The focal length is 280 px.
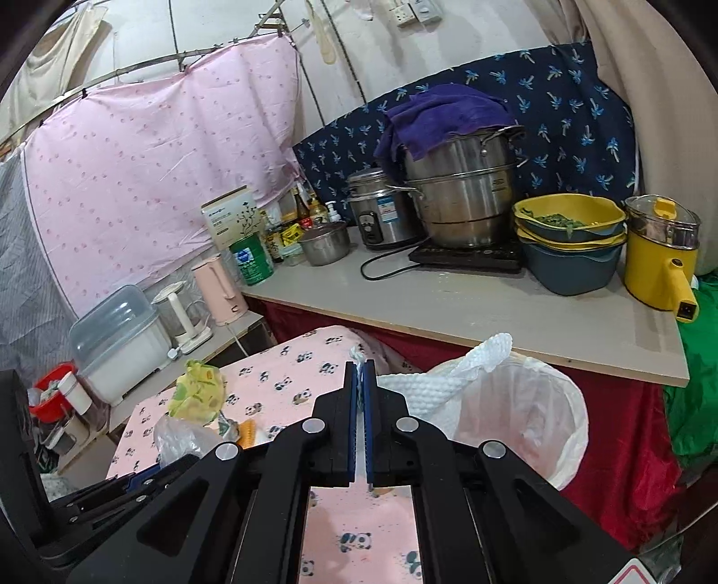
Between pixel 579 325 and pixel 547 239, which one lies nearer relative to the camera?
pixel 579 325

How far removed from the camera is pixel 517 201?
1.736ft

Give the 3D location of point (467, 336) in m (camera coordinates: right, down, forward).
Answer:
(0.170, 0.054, 0.418)

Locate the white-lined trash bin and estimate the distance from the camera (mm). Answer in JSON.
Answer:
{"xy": [557, 431], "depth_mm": 281}

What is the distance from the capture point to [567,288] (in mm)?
393

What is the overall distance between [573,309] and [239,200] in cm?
109.2

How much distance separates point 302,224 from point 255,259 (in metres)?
0.322

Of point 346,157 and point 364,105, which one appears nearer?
point 364,105

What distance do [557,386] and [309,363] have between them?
43.6 centimetres

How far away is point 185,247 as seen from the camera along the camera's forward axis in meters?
0.988

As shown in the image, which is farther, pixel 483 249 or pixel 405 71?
pixel 405 71

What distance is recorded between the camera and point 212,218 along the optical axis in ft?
2.960

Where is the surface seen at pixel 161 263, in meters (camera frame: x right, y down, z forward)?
(-0.810, -0.160, 0.912)

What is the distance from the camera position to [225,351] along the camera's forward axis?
0.818m

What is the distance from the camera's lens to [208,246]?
107.0 cm

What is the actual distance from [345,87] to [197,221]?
878 mm

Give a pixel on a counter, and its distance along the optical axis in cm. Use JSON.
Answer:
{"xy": [493, 314], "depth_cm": 44.2}

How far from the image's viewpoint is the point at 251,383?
21.17 inches

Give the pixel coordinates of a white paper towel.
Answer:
(442, 386)

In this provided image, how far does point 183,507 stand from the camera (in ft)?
0.146
